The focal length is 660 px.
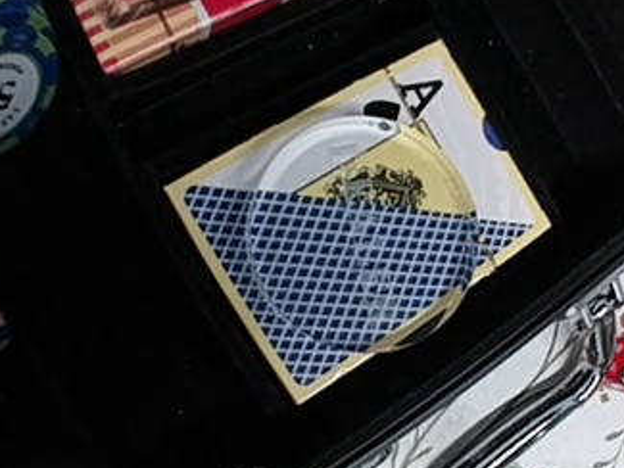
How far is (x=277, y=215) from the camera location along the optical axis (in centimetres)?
16.2

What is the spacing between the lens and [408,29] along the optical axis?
187 mm

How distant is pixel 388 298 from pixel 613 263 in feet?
0.228

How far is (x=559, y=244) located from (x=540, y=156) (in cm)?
2.9

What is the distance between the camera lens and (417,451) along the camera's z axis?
19.3cm

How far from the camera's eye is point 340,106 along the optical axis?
0.565ft

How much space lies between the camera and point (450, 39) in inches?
7.38

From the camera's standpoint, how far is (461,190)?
0.172 meters

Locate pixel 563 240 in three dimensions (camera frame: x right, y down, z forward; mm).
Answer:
(74, 3, 184)

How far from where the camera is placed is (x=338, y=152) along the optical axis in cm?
16.6

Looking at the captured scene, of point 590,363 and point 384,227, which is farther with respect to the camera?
point 590,363

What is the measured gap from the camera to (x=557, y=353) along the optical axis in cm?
20.7

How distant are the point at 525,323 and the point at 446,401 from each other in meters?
0.031

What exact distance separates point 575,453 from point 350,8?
0.543 feet

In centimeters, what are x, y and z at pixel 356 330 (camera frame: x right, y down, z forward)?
(1.1, 2.4, 16.4)

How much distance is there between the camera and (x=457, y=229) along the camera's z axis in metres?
0.172

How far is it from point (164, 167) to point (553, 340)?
13.7 cm

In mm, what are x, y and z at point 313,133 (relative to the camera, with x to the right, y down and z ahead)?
(0, -26, 166)

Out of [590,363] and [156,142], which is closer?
[156,142]

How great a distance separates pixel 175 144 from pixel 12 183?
0.157 ft

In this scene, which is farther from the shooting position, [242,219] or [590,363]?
[590,363]
